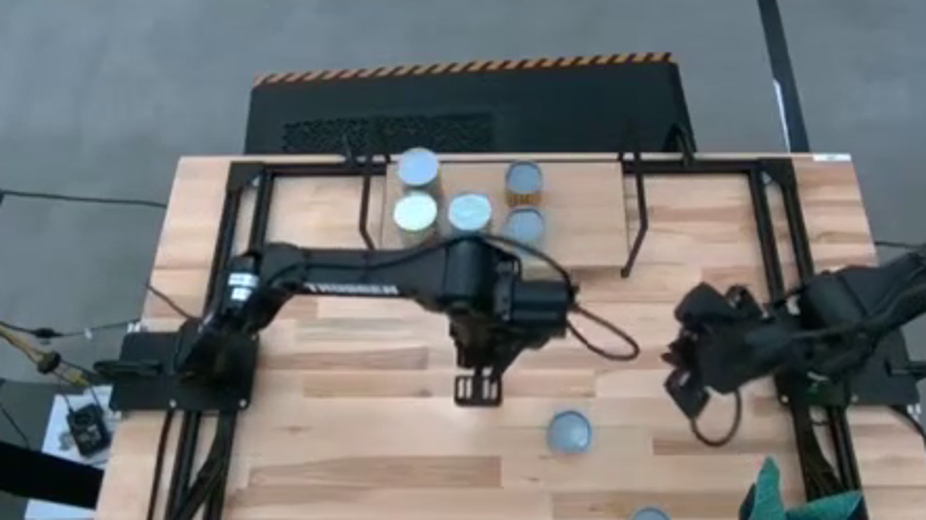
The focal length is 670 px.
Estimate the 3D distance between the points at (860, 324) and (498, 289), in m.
0.348
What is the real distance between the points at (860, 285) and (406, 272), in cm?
44.2
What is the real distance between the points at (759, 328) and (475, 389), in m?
0.315
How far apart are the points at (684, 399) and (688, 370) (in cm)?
3.3
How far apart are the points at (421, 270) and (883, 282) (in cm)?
45.1
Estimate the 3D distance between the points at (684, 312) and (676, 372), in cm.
7.1
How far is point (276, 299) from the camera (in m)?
0.672
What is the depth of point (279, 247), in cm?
66.4
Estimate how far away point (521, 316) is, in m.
0.686
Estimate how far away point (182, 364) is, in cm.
88.5
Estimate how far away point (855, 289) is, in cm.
64.8
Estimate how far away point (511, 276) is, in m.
0.677
